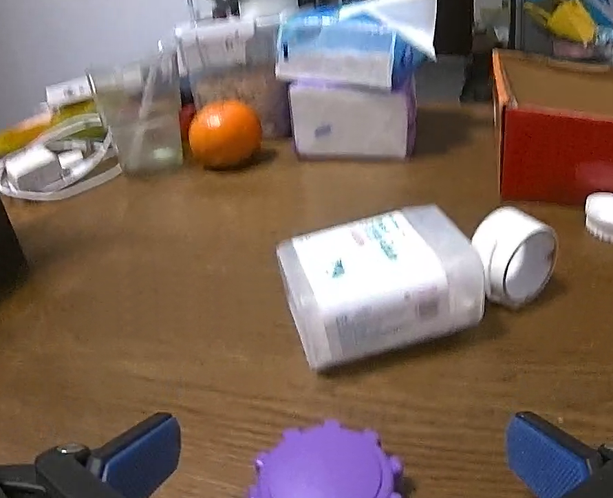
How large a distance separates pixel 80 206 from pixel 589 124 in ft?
1.36

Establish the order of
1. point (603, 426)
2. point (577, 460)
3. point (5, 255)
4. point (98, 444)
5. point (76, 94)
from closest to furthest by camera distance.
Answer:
point (577, 460), point (603, 426), point (98, 444), point (5, 255), point (76, 94)

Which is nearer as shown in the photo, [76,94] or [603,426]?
[603,426]

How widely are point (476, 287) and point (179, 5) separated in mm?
2796

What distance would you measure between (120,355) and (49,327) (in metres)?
0.07

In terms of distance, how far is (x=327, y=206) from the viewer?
14.56 inches

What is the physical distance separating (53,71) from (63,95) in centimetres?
288.3

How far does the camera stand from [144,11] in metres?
2.59

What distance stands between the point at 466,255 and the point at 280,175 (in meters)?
0.24

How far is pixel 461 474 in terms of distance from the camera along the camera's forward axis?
0.17 metres

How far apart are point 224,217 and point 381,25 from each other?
0.636ft

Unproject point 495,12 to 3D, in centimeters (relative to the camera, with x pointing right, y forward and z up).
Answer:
(158.3, 390.5, 208.2)

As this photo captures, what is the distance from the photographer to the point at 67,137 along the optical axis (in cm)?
55.6

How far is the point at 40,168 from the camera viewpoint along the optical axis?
0.47m

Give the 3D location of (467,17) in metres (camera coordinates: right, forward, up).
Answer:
(1.398, 4.139, 2.107)

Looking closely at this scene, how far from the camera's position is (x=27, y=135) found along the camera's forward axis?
1.849 ft

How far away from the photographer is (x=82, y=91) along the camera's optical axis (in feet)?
1.79

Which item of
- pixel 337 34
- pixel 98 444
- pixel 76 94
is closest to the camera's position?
pixel 98 444

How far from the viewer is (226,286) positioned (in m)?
0.30

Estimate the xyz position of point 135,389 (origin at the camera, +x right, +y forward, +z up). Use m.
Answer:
(-0.083, 0.231, -0.066)

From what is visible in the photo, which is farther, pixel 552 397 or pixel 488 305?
pixel 488 305

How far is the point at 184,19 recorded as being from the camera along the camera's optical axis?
257.8 cm
